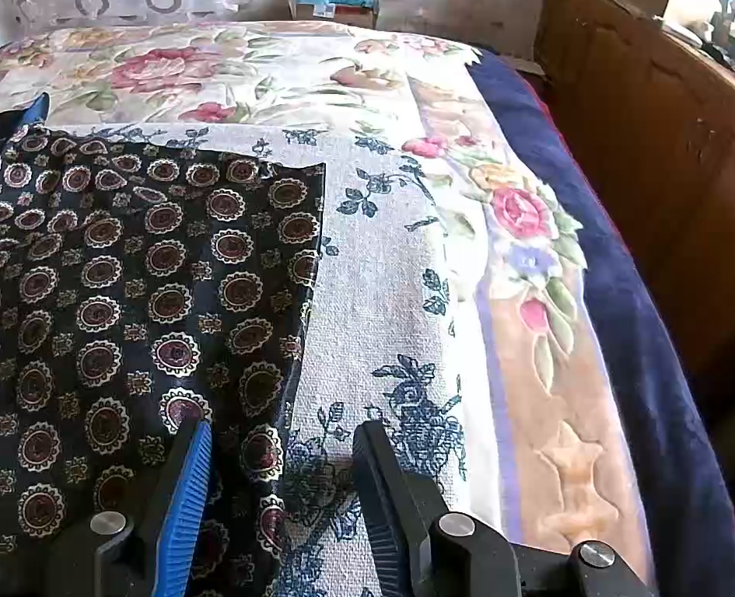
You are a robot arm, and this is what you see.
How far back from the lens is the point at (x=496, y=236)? 62.3 cm.
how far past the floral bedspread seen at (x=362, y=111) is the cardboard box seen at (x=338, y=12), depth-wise 68.7 cm.
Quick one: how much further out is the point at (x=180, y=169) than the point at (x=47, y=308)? 5.2 cm.
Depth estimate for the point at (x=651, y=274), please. 119.1 cm.
